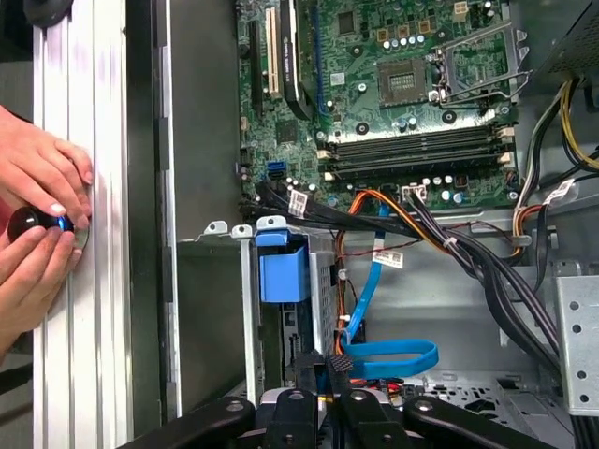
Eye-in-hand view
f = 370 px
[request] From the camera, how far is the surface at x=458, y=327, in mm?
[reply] 330 millimetres
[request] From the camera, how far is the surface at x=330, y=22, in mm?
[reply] 361 millimetres
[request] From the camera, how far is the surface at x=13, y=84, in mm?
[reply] 1535 millimetres
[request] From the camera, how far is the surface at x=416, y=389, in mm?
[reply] 302 millimetres
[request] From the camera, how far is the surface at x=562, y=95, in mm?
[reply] 289 millimetres
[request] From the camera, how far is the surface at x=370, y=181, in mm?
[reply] 335 millimetres
